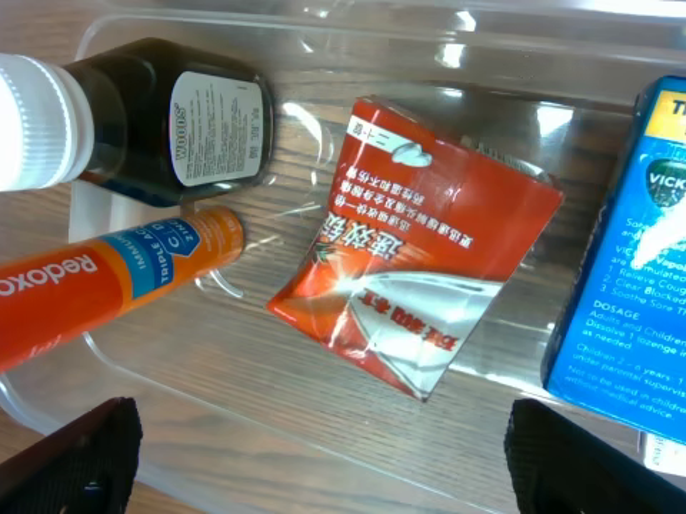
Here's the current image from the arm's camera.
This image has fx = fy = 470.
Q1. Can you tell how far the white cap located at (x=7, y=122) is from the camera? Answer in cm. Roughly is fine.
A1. The camera is 9 cm from the white cap located at (x=7, y=122).

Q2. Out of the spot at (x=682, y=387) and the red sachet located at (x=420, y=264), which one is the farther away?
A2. The red sachet located at (x=420, y=264), I'd say.

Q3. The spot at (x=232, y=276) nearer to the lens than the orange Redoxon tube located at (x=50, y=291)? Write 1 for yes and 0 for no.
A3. 0

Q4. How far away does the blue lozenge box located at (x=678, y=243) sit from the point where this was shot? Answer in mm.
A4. Estimated at 107 mm.

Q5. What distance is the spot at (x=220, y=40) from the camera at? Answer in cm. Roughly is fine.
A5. Maybe 19 cm.

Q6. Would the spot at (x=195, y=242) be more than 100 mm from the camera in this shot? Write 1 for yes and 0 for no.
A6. 1

